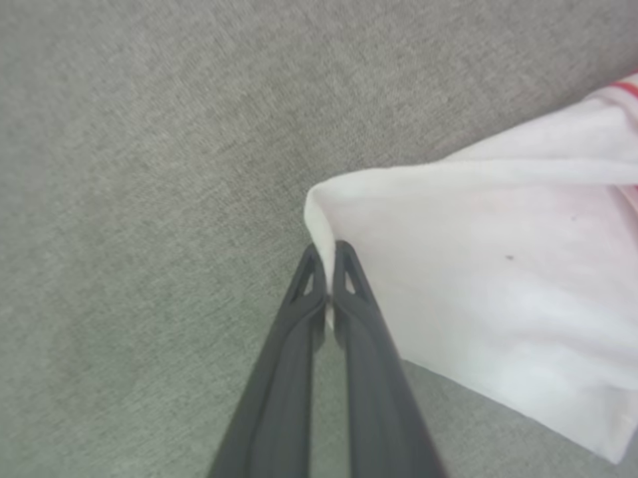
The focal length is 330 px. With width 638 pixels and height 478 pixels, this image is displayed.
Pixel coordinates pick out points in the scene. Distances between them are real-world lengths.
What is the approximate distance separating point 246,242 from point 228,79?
0.059 m

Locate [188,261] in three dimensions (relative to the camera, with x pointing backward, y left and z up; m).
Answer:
(-0.118, 0.046, -0.008)

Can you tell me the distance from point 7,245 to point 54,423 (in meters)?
0.069

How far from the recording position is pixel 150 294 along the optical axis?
0.119 m

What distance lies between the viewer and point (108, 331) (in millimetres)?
121

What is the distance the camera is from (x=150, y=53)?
119 mm

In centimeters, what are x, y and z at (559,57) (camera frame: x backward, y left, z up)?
(-10.6, -8.7, 6.6)

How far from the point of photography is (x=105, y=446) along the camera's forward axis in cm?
12.2

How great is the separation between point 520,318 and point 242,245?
9.8cm

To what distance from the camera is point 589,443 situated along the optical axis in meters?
0.107

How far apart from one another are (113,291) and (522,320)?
0.143 meters

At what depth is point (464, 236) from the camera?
10.7cm

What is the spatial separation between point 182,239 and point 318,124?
63mm

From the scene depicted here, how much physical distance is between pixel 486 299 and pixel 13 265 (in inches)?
6.76

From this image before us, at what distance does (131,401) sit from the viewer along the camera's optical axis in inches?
4.75

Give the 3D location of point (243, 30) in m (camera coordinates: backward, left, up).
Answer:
(-0.116, 0.028, 0.076)

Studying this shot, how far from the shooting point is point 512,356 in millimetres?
107

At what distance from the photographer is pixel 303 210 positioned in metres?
0.114
